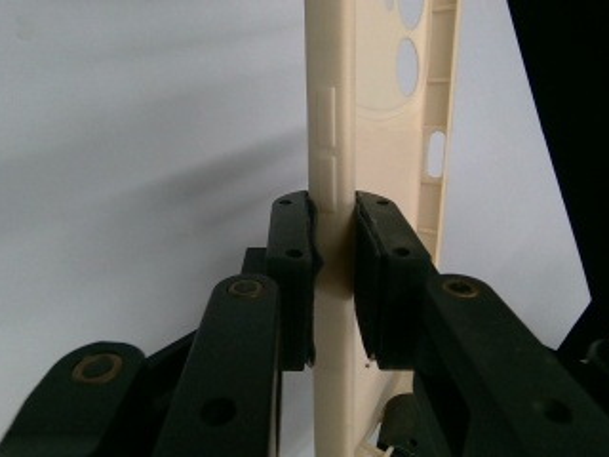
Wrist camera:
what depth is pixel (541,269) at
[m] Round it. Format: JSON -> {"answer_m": 0.40}
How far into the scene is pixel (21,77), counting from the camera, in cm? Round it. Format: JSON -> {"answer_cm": 15}
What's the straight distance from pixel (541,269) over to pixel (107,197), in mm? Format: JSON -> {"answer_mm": 391}
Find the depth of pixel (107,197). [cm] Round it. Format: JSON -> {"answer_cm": 16}
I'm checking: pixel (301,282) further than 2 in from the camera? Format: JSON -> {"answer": true}
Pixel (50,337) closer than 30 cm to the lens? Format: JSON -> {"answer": true}
